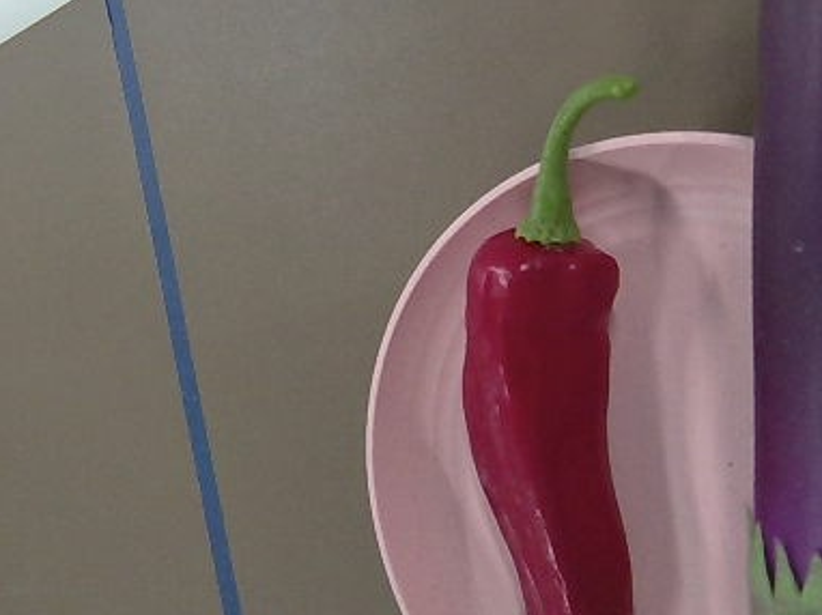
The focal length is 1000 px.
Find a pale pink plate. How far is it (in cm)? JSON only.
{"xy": [663, 201], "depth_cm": 28.7}
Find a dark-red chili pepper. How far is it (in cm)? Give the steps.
Pixel: (543, 287)
Opposite edges: (463, 379), (607, 379)
Size in the image = 607 - 463 = 144 px
Actual size ≈ 4.1 cm
Depth = focal length * actual size / size in the image = 1000 * 4.1 / 144 = 28.5 cm
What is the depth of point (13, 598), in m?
0.50
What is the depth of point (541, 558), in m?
0.28
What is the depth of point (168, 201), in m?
0.43
